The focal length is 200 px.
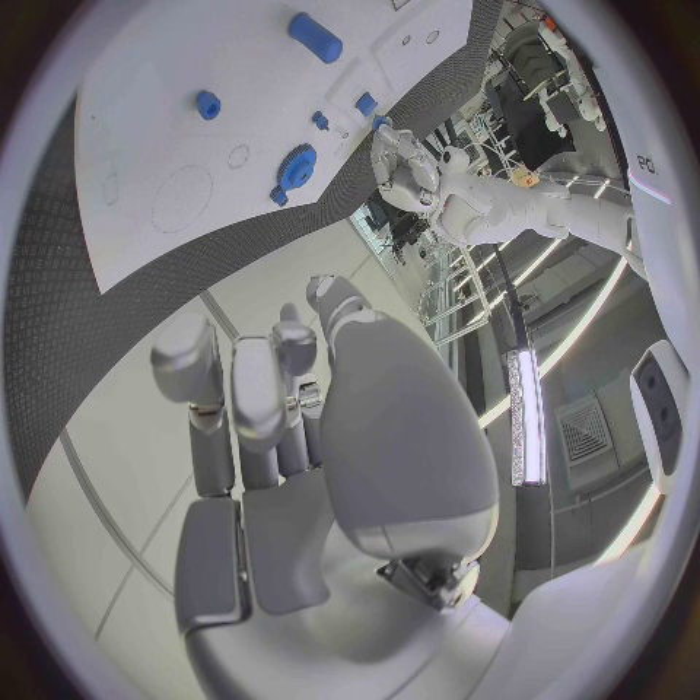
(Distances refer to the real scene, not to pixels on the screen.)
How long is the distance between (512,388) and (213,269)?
2.641ft

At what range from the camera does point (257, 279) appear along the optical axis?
1010 millimetres

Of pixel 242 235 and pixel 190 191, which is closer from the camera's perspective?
pixel 190 191

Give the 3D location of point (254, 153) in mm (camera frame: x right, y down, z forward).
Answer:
(-94, -165, 155)

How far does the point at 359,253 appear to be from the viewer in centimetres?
115.0

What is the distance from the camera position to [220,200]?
0.173 meters

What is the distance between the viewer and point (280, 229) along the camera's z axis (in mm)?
382

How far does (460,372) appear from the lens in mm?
2193

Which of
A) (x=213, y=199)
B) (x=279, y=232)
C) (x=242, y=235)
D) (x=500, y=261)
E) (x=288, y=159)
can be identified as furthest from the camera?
(x=500, y=261)

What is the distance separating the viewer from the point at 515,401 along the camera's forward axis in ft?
1.521

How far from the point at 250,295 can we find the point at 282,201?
34.58 inches

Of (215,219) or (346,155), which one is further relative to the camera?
(346,155)

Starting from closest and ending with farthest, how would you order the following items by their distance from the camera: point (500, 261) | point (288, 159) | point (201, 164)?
1. point (201, 164)
2. point (288, 159)
3. point (500, 261)

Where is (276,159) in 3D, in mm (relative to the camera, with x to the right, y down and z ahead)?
(-82, -184, 188)

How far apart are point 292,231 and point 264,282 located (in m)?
0.646

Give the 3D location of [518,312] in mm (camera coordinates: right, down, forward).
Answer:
(615, -102, 526)

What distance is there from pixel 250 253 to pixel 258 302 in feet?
2.401

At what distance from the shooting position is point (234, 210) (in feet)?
0.679

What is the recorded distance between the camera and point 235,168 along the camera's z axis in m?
0.152

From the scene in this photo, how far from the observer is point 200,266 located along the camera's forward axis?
0.236m

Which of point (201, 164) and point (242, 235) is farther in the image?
point (242, 235)

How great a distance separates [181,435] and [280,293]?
86.6 cm

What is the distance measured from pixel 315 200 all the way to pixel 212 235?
10.00 inches
